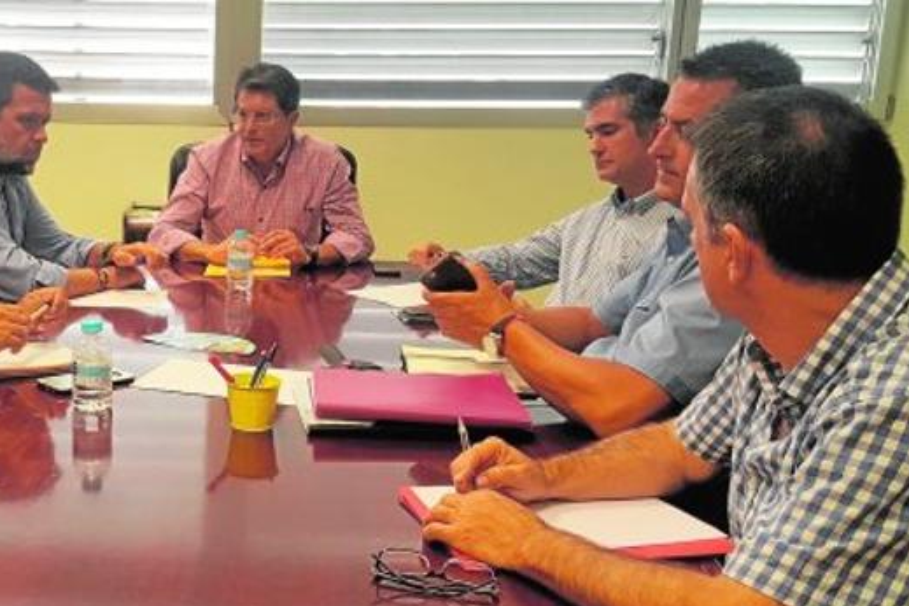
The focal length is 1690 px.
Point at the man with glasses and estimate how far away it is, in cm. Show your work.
Pixel: (645, 305)
Opposite edges: (557, 407), (771, 46)
Apparent size = sqrt((771 - 557)^2 + (407 - 46)^2) = 420 px
Physical size: about 64.5 cm
Distance = focal length * physical size / apparent size = 1690 * 64.5 / 420 = 259.5 cm
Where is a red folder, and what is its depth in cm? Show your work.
Pixel: (417, 398)
Opposite edges: (312, 391), (524, 407)
Apparent size = sqrt((524 - 312)^2 + (407 - 391)^2) = 213 px
Physical size: about 30.3 cm
Distance = focal length * physical size / apparent size = 1690 * 30.3 / 213 = 240.4 cm
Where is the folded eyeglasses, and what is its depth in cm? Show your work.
Pixel: (431, 578)
Opposite edges: (373, 566), (498, 585)
Apparent size = sqrt((498 - 373)^2 + (585 - 566)^2) = 126 px
Physical size: about 14.2 cm
Distance = focal length * physical size / apparent size = 1690 * 14.2 / 126 = 190.5 cm
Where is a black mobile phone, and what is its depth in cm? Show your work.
Pixel: (69, 380)
Opposite edges: (37, 384), (133, 377)
Apparent size = sqrt((133 - 37)^2 + (384 - 377)^2) = 96 px
Physical size: about 14.3 cm
Distance = focal length * physical size / apparent size = 1690 * 14.3 / 96 = 251.7 cm
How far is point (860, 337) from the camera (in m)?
1.852
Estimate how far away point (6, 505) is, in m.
2.028
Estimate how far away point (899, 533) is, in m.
1.746
